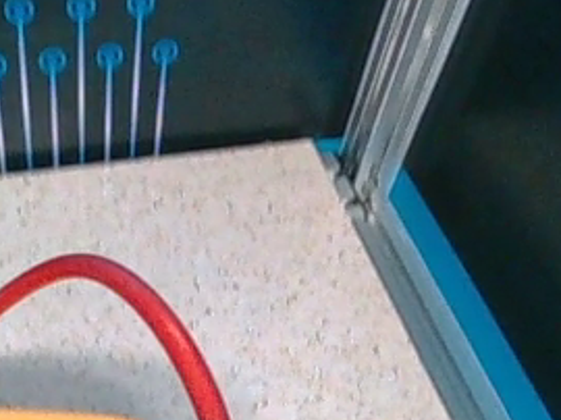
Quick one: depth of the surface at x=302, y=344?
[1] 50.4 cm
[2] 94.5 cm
1
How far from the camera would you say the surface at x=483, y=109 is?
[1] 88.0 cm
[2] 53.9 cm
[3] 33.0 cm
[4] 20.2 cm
2
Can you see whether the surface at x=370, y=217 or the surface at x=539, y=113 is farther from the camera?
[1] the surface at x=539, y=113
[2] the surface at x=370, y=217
2
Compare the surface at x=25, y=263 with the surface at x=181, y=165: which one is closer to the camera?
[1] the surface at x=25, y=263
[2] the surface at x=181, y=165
1
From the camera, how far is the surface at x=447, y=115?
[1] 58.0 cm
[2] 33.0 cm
1
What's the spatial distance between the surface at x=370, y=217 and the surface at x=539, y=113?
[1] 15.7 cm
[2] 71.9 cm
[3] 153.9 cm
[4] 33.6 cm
1
